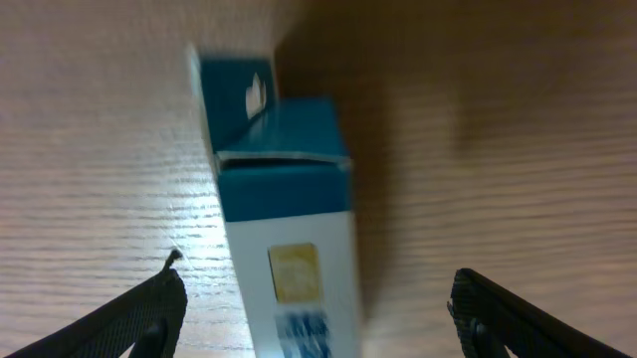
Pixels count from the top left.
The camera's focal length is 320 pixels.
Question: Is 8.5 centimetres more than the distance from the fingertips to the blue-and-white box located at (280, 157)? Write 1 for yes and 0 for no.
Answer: 1

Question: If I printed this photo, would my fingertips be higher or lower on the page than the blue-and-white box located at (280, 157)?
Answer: lower

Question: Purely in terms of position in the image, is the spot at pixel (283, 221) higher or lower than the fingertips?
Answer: higher

